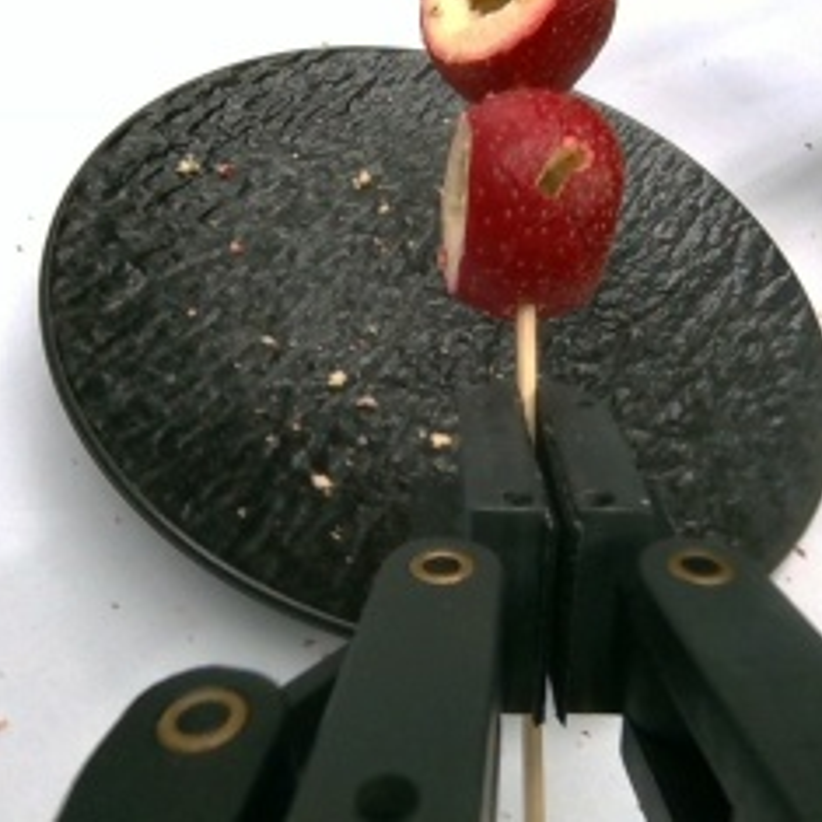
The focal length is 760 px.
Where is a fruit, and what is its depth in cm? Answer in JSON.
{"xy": [512, 33], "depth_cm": 9.7}
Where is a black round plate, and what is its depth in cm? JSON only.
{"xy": [239, 271], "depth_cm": 19.9}
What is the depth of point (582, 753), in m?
0.159
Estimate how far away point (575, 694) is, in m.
0.073
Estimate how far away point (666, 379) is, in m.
0.211
